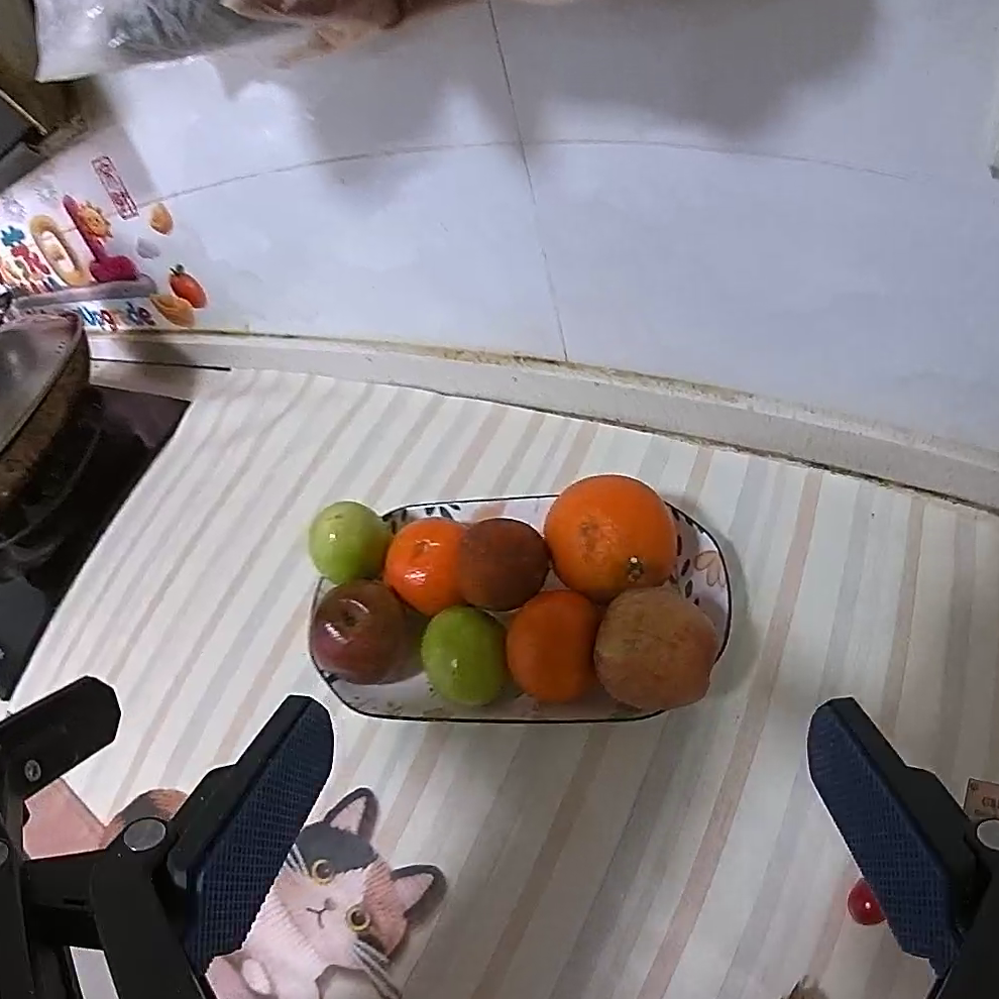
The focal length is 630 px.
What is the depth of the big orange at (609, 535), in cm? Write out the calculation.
True size ≈ 7.1 cm
Edges: (551, 553), (672, 517)
Apparent size = √((672 - 551)² + (553 - 517)²) = 126 px
Depth = focal length · true size / apparent size = 630 · 7.1 / 126 = 35.5 cm
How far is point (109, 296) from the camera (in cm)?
62.0
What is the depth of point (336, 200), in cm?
40.1
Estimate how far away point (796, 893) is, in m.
0.286
